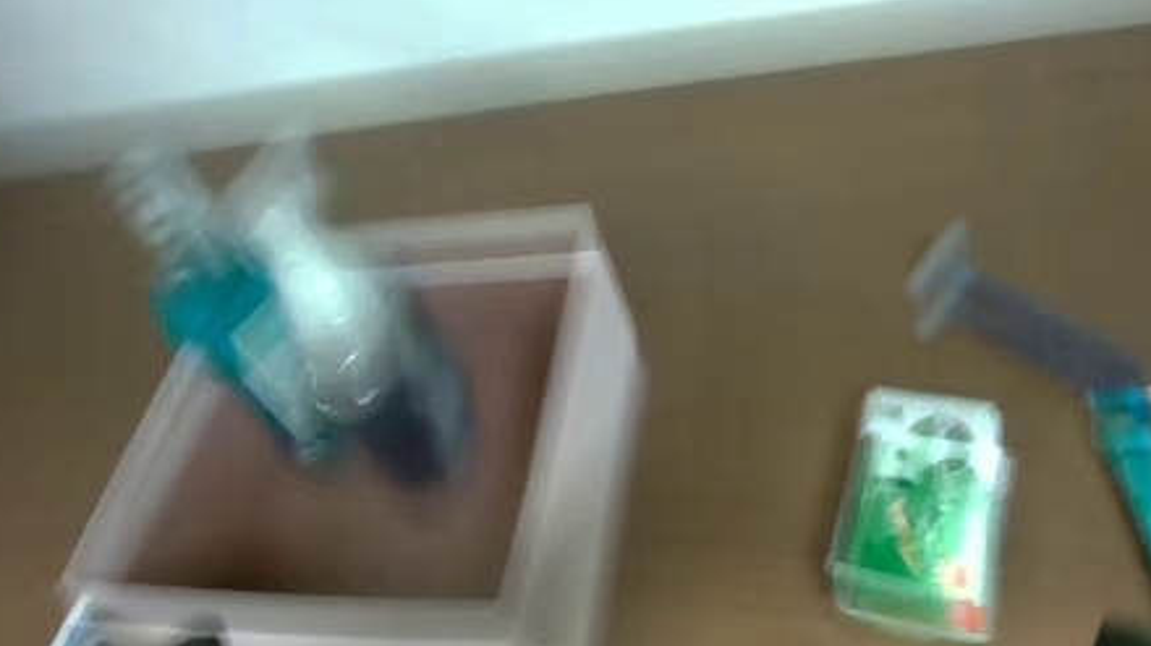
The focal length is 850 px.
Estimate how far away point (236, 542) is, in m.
0.424
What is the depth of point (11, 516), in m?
0.493
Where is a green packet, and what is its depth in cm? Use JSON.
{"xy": [916, 545], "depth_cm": 33.5}
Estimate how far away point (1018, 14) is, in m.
0.553
